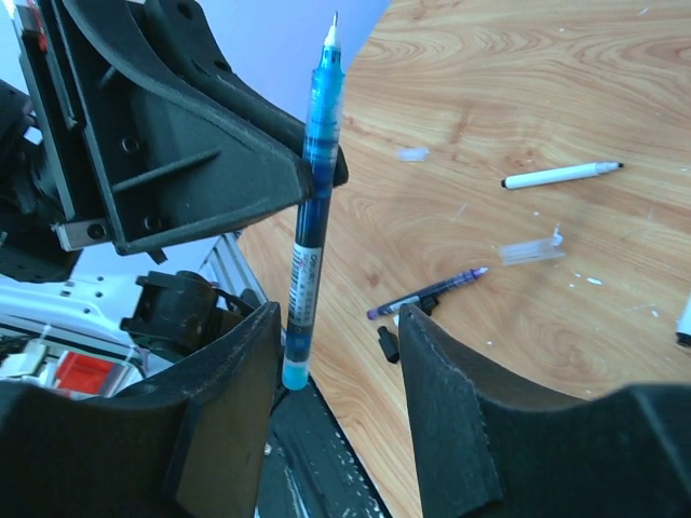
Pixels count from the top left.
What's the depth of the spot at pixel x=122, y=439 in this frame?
0.047 m.

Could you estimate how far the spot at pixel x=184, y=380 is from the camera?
0.080 m.

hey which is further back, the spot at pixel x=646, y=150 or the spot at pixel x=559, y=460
The spot at pixel x=646, y=150.

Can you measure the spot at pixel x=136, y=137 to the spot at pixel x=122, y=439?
0.136 m.

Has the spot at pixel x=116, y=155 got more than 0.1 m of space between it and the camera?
Yes.

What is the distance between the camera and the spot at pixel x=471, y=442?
0.067 m.

